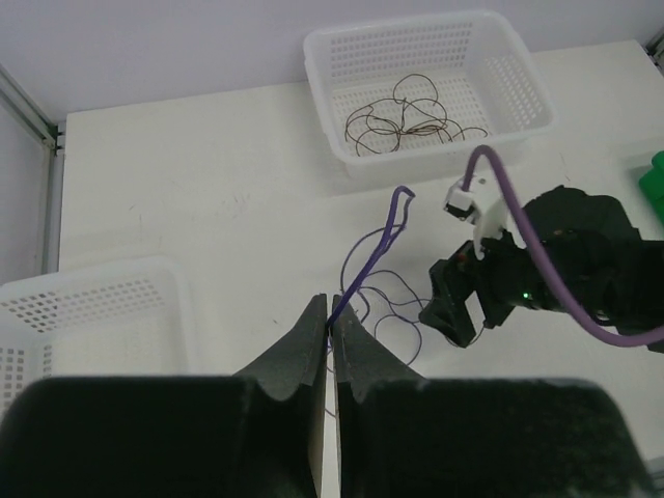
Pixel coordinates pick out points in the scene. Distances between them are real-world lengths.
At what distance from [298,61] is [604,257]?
58.8 cm

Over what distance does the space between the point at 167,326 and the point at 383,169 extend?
0.38m

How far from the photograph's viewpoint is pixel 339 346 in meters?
0.10

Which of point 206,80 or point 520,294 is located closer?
point 520,294

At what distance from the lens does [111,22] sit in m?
0.57

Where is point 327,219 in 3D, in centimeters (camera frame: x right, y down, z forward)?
(1.0, -6.4, 63.1)

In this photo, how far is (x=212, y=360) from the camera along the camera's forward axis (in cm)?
54.6

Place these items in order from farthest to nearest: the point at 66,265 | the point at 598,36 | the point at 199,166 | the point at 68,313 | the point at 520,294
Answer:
1. the point at 598,36
2. the point at 199,166
3. the point at 66,265
4. the point at 68,313
5. the point at 520,294

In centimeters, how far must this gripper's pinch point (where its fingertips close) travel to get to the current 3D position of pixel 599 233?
23.3

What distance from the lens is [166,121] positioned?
27.65 inches

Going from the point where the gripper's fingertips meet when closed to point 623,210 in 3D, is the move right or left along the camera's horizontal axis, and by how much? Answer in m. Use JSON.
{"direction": "right", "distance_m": 0.222}

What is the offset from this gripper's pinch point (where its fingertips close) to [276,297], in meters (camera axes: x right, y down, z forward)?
(-0.062, 0.035, 0.431)

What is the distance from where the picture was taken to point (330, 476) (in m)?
0.11

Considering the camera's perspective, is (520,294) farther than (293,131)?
No

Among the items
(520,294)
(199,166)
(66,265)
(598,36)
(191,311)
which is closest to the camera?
(520,294)

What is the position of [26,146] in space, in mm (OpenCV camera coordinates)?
(-479, -188, 670)

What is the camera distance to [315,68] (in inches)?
24.14

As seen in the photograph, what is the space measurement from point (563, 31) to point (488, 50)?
0.19 metres

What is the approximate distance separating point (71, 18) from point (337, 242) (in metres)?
0.48

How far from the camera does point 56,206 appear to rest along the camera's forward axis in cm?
66.6

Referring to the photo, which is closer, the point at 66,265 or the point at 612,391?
the point at 612,391

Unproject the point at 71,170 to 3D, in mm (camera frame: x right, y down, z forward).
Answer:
(-405, -148, 666)

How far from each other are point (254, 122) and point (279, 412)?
2.346ft

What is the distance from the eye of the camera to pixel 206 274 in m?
0.59

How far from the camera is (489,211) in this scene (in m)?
0.37

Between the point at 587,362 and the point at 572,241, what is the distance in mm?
347

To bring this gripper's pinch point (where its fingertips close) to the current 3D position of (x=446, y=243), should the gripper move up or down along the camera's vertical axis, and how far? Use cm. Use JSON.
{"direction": "up", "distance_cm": 4.4}
